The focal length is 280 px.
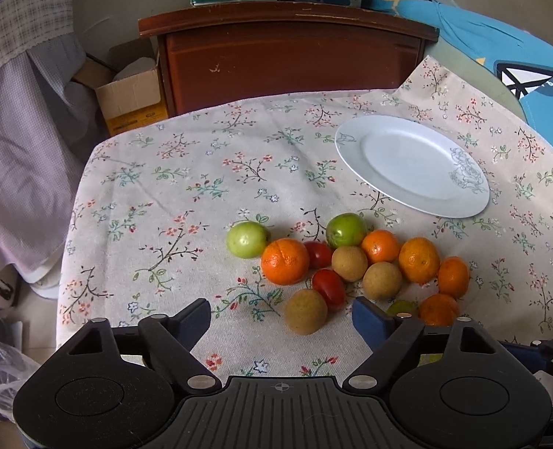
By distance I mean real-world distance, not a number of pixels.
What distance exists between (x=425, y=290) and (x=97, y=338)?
0.700 ft

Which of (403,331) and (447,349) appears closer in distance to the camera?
(447,349)

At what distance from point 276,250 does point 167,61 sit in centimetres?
31.7

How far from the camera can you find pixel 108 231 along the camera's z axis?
0.227m

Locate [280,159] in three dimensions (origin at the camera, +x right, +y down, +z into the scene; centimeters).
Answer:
(0.4, -7.2, 29.8)

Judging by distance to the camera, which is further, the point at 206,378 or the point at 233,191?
the point at 233,191

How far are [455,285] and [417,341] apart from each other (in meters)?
0.122

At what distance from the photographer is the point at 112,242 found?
0.718 feet

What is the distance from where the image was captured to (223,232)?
23.0 cm

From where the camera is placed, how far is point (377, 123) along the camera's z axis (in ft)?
1.158

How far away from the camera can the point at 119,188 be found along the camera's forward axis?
270 millimetres

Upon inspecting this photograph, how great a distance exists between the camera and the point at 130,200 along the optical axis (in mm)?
258

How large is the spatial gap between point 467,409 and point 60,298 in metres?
0.266

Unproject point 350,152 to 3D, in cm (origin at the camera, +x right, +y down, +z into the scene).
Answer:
(8.2, -8.0, 29.3)

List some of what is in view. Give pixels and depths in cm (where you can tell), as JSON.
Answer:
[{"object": "orange", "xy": [285, 261], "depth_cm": 18.0}, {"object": "blue cushion", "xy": [521, 66]}, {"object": "brown fruit", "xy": [305, 311], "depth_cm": 15.7}, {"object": "empty white plate", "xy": [410, 165], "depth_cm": 29.7}, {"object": "wooden cabinet", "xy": [290, 55], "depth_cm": 35.5}, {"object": "red tomato", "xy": [328, 289], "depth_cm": 17.6}]

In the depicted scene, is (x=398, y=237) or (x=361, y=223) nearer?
(x=361, y=223)

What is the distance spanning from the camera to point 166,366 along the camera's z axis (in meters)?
0.066

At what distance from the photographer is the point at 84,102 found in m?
0.376
